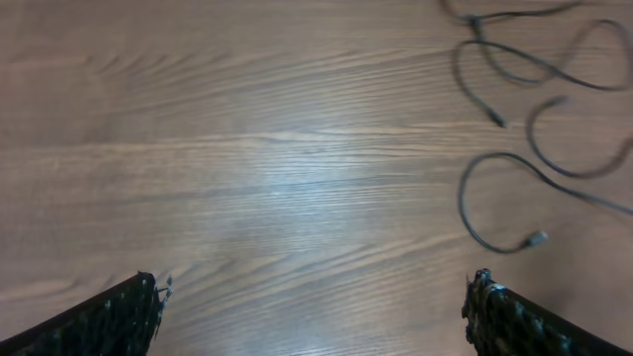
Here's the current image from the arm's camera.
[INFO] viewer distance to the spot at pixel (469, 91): 49.7cm
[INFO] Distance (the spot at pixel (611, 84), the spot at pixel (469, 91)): 27.0cm
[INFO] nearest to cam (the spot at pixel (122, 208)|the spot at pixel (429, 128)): the spot at pixel (122, 208)
